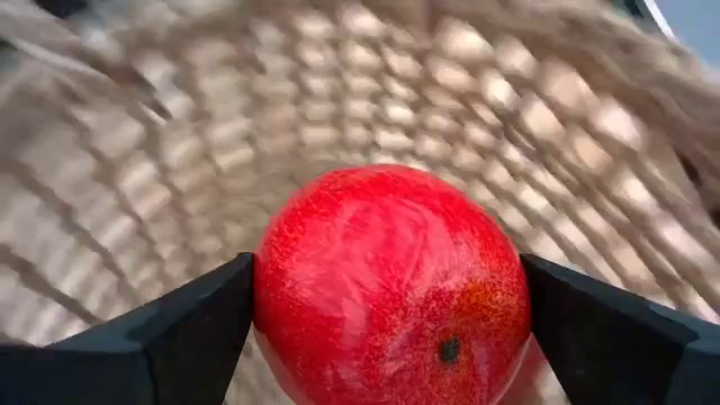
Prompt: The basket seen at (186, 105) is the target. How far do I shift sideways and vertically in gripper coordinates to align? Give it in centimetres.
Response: 9.4 centimetres to the left, 3.9 centimetres up

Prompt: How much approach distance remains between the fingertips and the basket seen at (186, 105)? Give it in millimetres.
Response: Approx. 87 millimetres

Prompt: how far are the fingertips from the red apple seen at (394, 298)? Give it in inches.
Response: Approx. 1.2 inches

